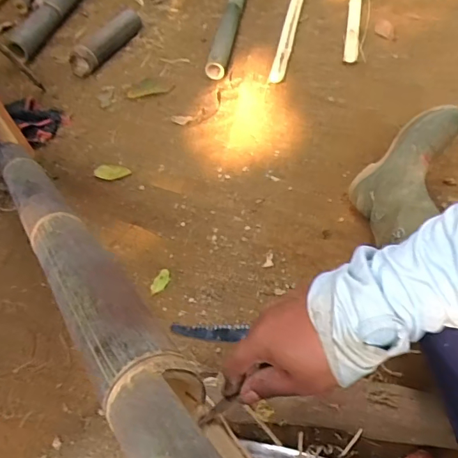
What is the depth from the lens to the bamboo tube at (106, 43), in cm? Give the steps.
Edge pixels: (71, 68), (140, 17)
Actual size across the line of sight ~ 29.4 cm
Size in the image = sqrt((140 - 71)**2 + (68 - 17)**2) = 86 px
Focal length ~ 470 px
Distance = focal length * actual size / size in the image = 470 * 29.4 / 86 = 160.7 cm
